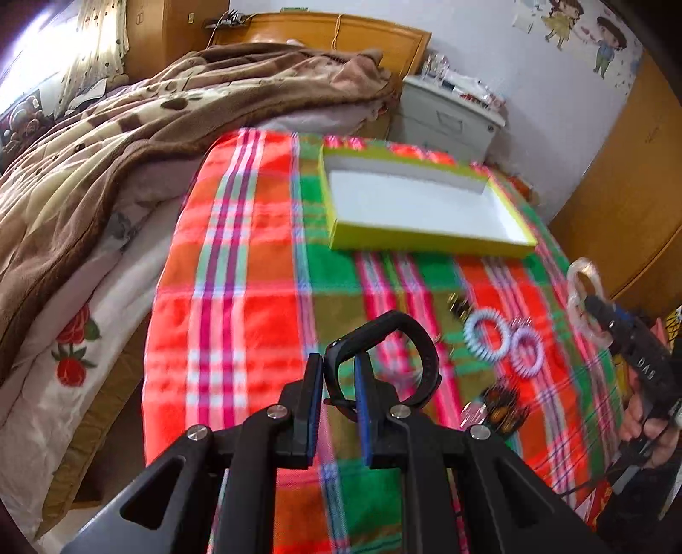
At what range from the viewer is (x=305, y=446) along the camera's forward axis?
2.50 inches

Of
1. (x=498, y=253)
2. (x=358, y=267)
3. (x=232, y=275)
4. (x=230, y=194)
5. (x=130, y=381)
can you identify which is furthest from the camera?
(x=130, y=381)

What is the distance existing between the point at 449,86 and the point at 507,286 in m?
1.014

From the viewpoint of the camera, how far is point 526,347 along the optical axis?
0.726ft

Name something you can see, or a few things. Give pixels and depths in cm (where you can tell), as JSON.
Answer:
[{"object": "black band", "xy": [385, 349]}, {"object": "plaid cloth", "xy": [238, 273], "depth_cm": 20.5}]

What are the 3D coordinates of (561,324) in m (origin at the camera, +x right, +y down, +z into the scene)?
(0.295, 0.042, 0.250)

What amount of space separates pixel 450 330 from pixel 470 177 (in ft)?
0.906

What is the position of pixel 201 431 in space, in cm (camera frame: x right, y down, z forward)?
(-4.0, 4.1, 6.2)

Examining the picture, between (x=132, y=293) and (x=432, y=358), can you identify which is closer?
(x=432, y=358)

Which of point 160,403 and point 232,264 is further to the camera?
point 232,264

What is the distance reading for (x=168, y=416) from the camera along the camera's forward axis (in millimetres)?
134

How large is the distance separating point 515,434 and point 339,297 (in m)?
0.201

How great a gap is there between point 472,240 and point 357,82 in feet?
2.524

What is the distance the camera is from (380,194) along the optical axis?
0.302m

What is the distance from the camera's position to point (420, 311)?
0.219 metres

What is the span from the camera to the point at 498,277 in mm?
267

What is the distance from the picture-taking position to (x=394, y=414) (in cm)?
7.4

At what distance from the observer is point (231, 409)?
149mm
